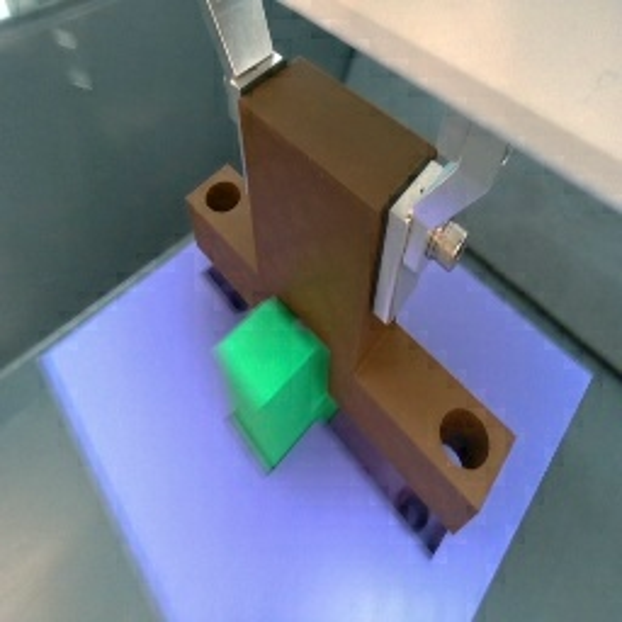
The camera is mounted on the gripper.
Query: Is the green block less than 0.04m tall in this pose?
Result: no
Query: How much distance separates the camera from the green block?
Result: ~0.156m
